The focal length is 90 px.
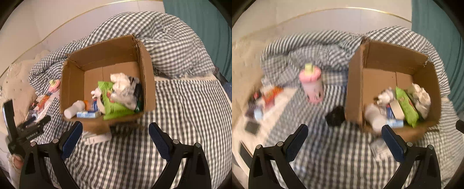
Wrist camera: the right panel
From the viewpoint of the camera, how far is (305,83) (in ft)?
0.952

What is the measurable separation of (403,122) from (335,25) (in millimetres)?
1279

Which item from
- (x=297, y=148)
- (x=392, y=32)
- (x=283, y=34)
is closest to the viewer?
(x=297, y=148)

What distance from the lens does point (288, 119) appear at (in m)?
0.286

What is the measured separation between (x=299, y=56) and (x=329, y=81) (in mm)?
212

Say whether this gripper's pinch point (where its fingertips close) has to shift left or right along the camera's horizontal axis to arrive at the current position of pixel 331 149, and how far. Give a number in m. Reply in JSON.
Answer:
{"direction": "left", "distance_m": 0.038}

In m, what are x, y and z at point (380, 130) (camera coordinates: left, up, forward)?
(-0.074, -0.065, 0.167)

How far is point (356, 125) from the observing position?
0.287m

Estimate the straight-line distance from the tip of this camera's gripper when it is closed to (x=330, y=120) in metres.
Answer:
0.145

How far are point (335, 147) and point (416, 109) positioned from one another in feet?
0.889

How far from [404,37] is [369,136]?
41.7cm

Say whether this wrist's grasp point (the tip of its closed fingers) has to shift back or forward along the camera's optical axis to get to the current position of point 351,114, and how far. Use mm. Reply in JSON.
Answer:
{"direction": "forward", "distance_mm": 82}

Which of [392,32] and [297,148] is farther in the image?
[392,32]

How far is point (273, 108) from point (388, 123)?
0.468 metres

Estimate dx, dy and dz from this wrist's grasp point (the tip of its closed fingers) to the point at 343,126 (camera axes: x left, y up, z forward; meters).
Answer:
(0.004, -0.053, 0.152)

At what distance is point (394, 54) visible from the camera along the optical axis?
243mm

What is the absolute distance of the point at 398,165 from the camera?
6.85 inches

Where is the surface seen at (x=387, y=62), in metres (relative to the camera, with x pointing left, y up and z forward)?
(-0.160, 0.137, 0.292)

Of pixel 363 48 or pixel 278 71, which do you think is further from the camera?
pixel 278 71

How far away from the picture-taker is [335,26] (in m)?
0.898

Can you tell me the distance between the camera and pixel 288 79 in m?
0.395

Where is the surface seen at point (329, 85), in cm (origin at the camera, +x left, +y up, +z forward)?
(7.4, 6.4, 42.2)

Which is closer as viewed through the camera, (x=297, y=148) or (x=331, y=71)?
(x=297, y=148)

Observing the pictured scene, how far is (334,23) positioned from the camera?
2.845ft

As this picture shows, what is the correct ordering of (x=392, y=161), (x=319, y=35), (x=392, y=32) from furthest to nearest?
(x=319, y=35) → (x=392, y=32) → (x=392, y=161)

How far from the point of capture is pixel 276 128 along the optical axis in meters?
0.242

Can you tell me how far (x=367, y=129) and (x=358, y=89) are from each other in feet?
0.287
